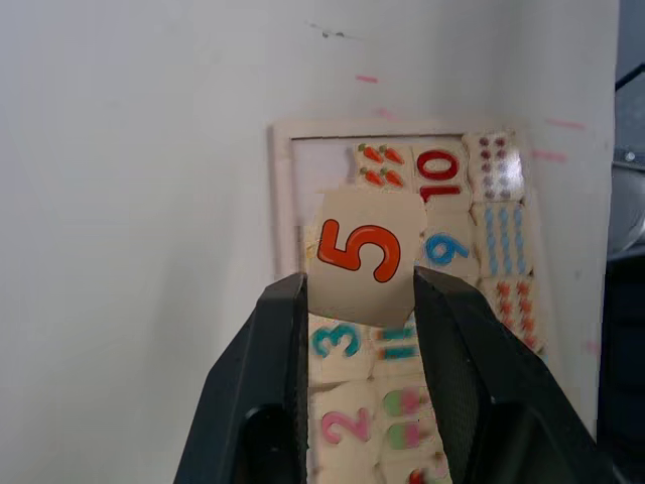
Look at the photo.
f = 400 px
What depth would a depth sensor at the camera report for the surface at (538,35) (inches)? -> About 8.3 in.
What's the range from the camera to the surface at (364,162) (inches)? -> About 7.4 in.
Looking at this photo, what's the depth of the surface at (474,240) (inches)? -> About 7.4 in.
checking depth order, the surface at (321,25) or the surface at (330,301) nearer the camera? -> The surface at (330,301).
